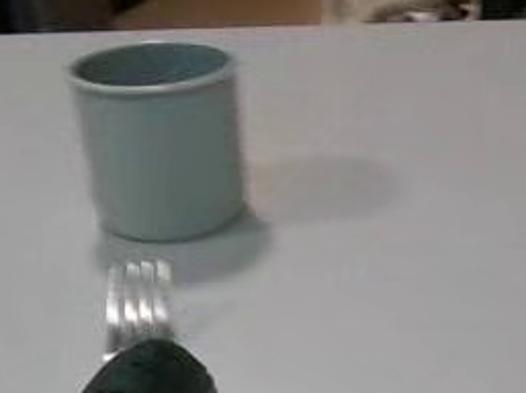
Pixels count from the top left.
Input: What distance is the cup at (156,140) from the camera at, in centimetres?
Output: 36.8 cm.
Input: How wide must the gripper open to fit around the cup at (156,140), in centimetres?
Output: Roughly 7.1 cm.
